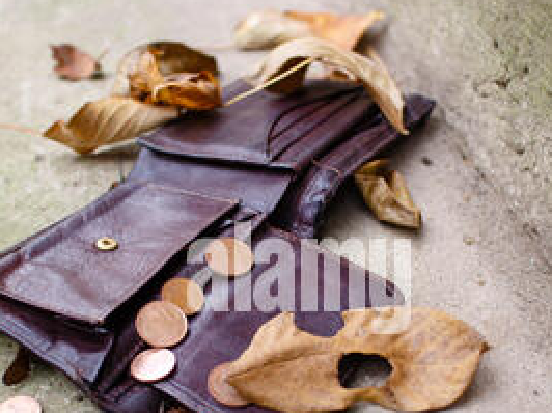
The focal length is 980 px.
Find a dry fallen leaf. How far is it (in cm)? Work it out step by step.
Position in the image: (364, 333)
Endpoints: (229, 372), (486, 347)
Apparent span = √((486 - 229)² + (372 - 347)²) = 258 px
Actual span ≈ 8.7 cm
Distance from the camera = focal length × actual span / apparent span = 980 × 8.7 / 258 = 33.0 cm
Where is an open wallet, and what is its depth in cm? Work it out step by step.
Position in the image: (160, 231)
Endpoints: (32, 351), (430, 102)
Apparent span = √((430 - 32)² + (351 - 102)²) = 469 px
Actual span ≈ 17.5 cm
Distance from the camera = focal length × actual span / apparent span = 980 × 17.5 / 469 = 36.6 cm
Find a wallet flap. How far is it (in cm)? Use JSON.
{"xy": [90, 262], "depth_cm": 35.5}
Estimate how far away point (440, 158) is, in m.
0.435
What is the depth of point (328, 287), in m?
0.358
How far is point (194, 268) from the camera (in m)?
0.361
